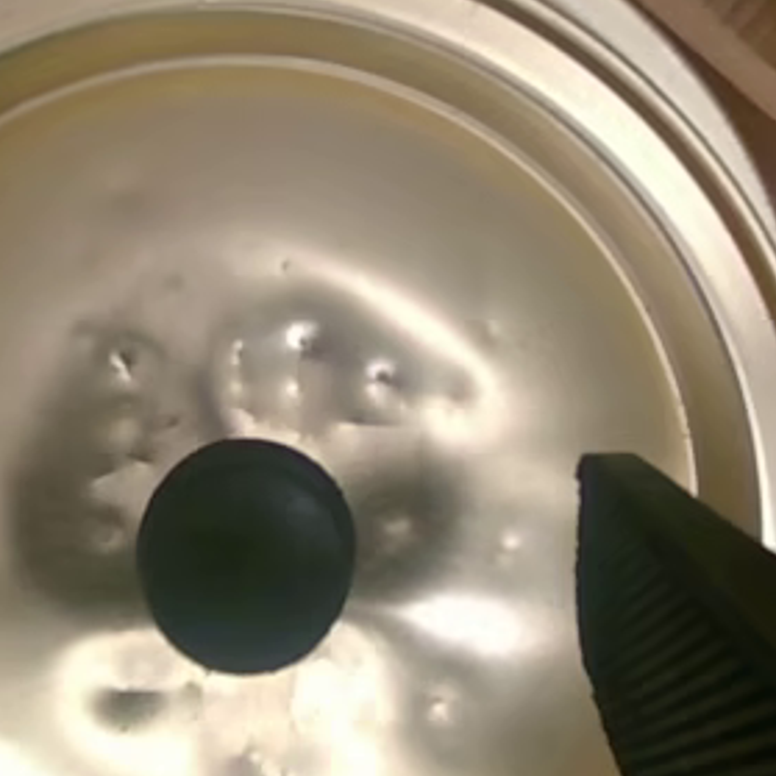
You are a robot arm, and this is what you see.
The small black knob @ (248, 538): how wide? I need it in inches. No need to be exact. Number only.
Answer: 1
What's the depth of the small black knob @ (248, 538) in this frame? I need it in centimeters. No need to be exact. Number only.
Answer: 13
